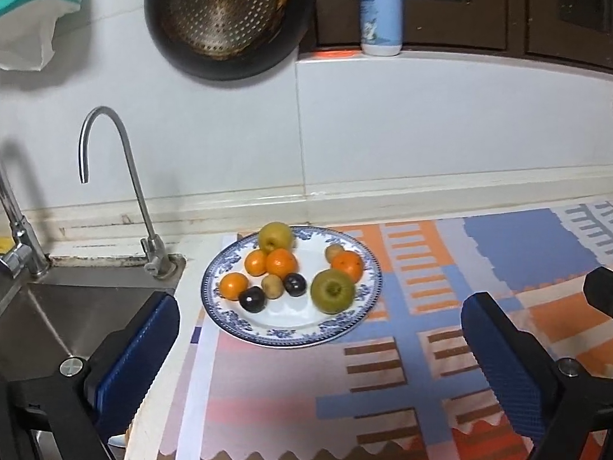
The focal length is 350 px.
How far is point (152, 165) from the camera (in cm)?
48.3
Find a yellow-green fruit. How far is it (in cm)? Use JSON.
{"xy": [275, 237], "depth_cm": 43.4}
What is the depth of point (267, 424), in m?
0.245
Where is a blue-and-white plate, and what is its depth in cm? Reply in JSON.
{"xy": [235, 324], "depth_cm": 34.0}
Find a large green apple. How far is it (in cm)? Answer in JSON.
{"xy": [333, 291], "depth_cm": 34.6}
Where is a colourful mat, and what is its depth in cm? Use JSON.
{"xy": [436, 377], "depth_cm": 27.8}
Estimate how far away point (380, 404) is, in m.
0.259
